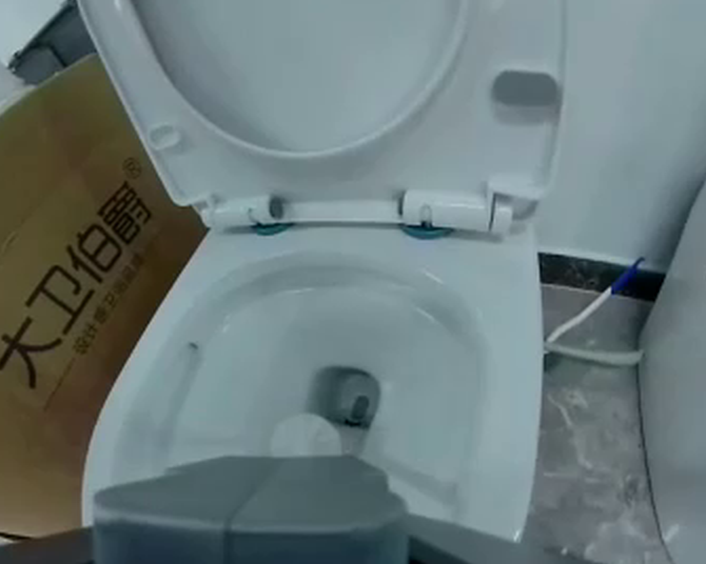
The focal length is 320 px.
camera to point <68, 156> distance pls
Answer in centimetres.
33.0
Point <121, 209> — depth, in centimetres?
42.0
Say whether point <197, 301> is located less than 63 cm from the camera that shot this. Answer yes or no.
yes
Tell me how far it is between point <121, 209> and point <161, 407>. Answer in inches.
13.5
